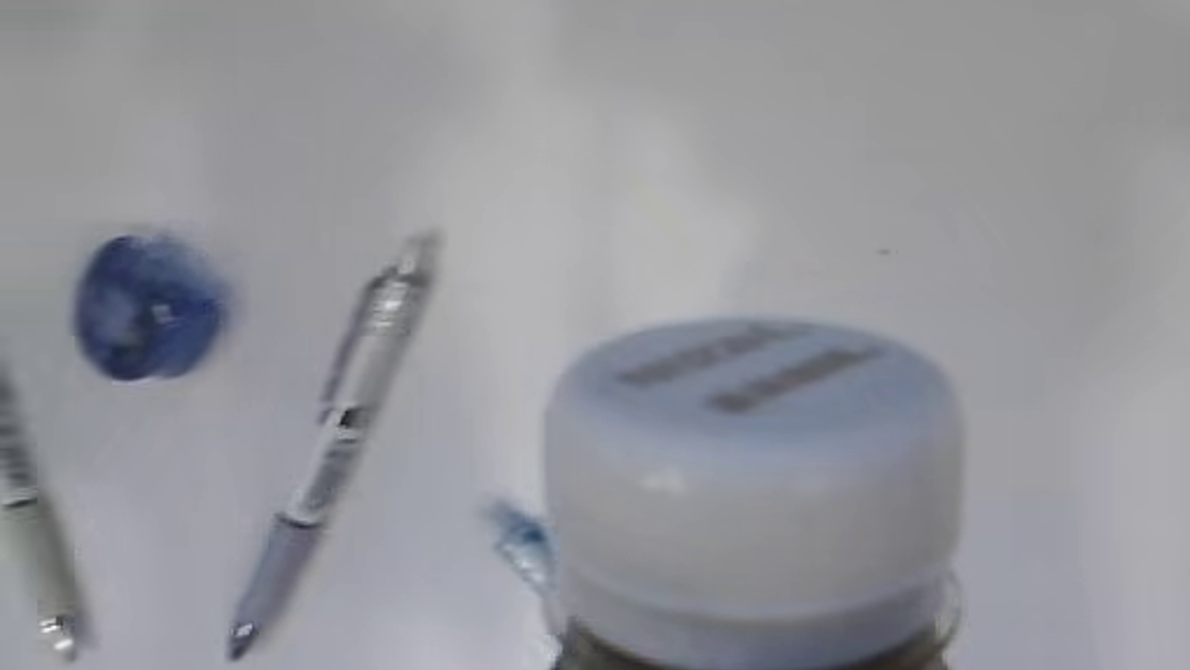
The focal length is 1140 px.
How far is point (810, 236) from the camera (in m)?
0.295
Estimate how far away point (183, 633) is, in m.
0.377
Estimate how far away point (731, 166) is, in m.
0.299
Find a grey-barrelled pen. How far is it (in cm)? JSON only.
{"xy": [397, 295], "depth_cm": 32.7}
